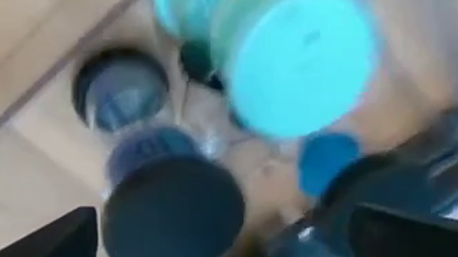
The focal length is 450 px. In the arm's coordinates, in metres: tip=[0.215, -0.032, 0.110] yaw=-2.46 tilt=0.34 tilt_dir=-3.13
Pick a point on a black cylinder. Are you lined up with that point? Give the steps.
Black cylinder: at (171, 215)
Where the gripper would land: (194, 159)
Offset right in the image ≈ -0.008 m
Offset up in the image ≈ -0.016 m
Image right, in the arm's axes = (cos(yaw), sin(yaw)) = (cos(-2.46), sin(-2.46)) = (-0.777, -0.630)
Image up, in the arm's axes = (-sin(yaw), cos(yaw)) = (0.630, -0.777)
Move = offset right × image right + offset up × image up = -0.008 × (-0.777, -0.630) + (-0.016) × (0.630, -0.777) = (-0.004, 0.017) m
New position = tip + move = (0.215, -0.032) + (-0.004, 0.017) = (0.211, -0.015) m
Length of the move = √((-0.004)² + 0.017²) = 0.017 m
Lined up (within 0.02 m)? 0.017 < 0.02, so yes
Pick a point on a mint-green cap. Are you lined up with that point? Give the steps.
Mint-green cap: at (295, 57)
Where the gripper would land: (194, 159)
Offset right in the image ≈ 0.027 m
Offset up in the image ≈ 0.031 m
Image right, in the arm's axes = (cos(yaw), sin(yaw)) = (cos(-2.46), sin(-2.46)) = (-0.777, -0.630)
Image up, in the arm's axes = (-sin(yaw), cos(yaw)) = (0.630, -0.777)
Move = offset right × image right + offset up × image up = 0.027 × (-0.777, -0.630) + 0.031 × (0.630, -0.777) = (-0.001, -0.041) m
New position = tip + move = (0.215, -0.032) + (-0.001, -0.041) = (0.214, -0.073) m
Length of the move = √((-0.001)² + (-0.041)²) = 0.041 m
Lined up (within 0.02 m)? 0.041 ≥ 0.02, so no
